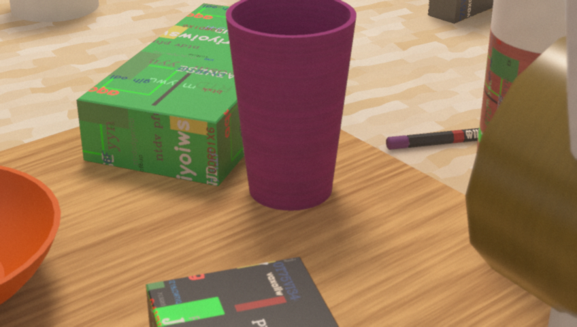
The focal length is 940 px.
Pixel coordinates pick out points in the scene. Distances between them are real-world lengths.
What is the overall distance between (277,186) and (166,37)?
0.174 meters

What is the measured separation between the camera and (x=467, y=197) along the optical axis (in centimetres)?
28.6

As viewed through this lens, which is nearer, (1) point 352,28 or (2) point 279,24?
(1) point 352,28

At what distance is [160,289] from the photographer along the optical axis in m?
0.408

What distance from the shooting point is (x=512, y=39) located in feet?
1.408

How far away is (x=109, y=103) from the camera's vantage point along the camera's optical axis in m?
0.546

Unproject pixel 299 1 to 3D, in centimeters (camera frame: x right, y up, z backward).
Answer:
(0.6, 9.0, -52.0)

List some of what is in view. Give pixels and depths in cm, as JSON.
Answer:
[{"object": "box", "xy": [169, 105], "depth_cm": 54.2}, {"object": "cup", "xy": [290, 95], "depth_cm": 48.0}]

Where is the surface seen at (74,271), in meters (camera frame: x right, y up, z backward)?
(-0.108, -0.054, -0.471)

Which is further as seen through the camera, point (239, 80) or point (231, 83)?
point (231, 83)

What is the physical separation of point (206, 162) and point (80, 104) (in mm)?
84

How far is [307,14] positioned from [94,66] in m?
0.237

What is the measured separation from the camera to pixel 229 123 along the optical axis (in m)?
0.544

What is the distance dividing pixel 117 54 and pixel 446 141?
0.901 ft

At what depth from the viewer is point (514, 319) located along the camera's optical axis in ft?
1.438

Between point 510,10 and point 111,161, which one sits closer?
point 510,10

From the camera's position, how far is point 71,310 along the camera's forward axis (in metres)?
0.444

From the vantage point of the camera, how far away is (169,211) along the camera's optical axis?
521mm
